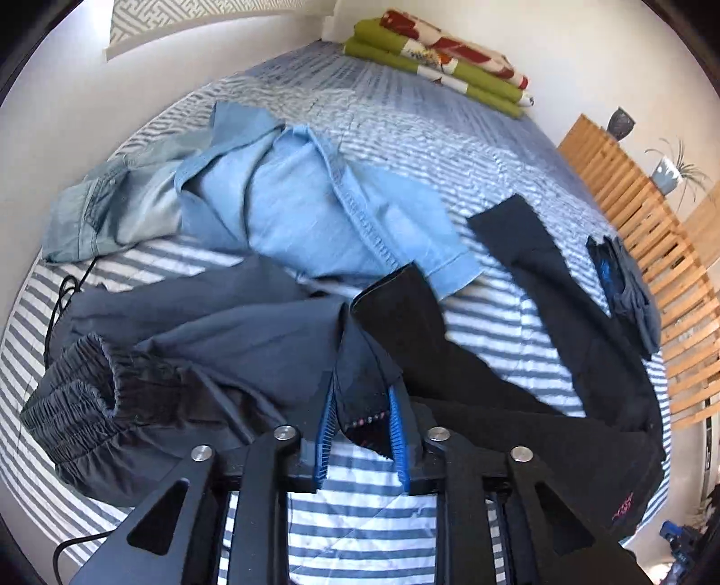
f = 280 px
Is the spot at pixel (289, 358) nearer than 4.5 in to the camera or not? -> No
Would you say the spot at pixel (214, 385) is behind the spot at pixel (196, 110), depth-wise, from the camera's view? -> No
What's the distance to the spot at pixel (490, 289) from the camera position, in inches? Round it. -> ~13 in
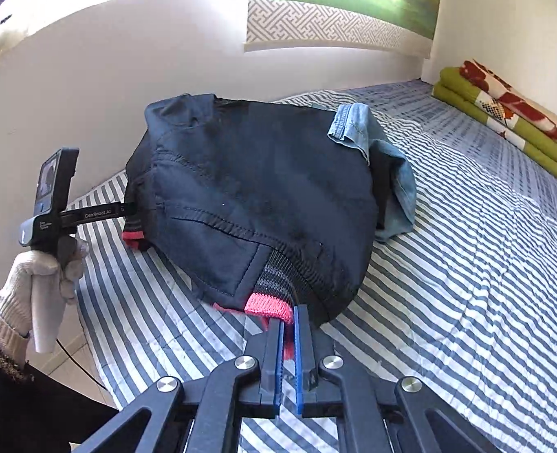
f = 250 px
Is the spot at pixel (237, 64) nearer than 10 in to the camera or not? -> No
Would you say the spot at pixel (370, 70) is behind the spot at pixel (130, 210), depth-wise, from the camera's view? -> Yes
What's the distance to the spot at pixel (388, 103) from the camera position, in inches? Round it. -> ~33 in
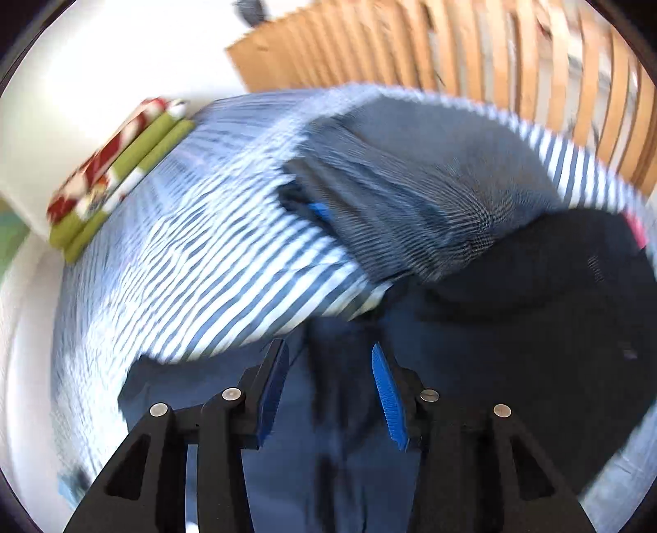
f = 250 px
Is the spot at pixel (239, 135) nearer than 37 in to the camera or not? -> Yes
Would you say the spot at pixel (234, 408) is behind the spot at pixel (335, 303), depth-wise, from the camera's view? -> No
What's the distance to the spot at pixel (310, 488) from the camera position, in inches? Round it. -> ~5 in
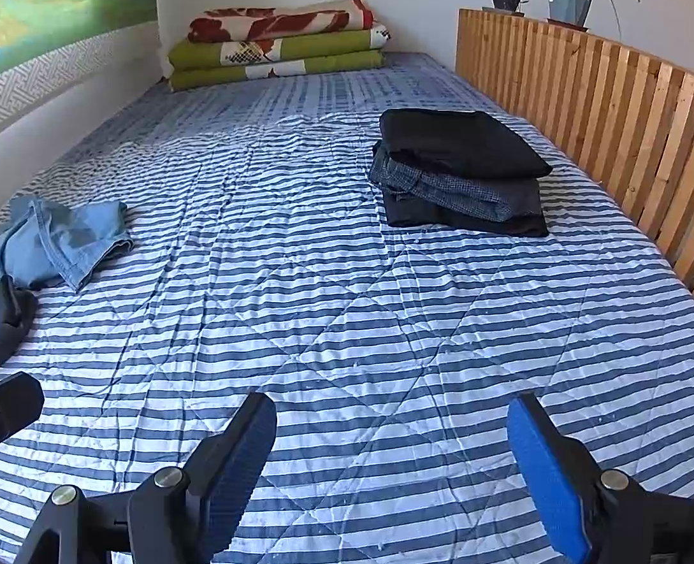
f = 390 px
Is the spot at pixel (563, 119) nearer than 40 in to the camera or not? -> Yes
What's the distance to the spot at pixel (451, 273) from the camera position, in inches? Round it. -> ~17 in
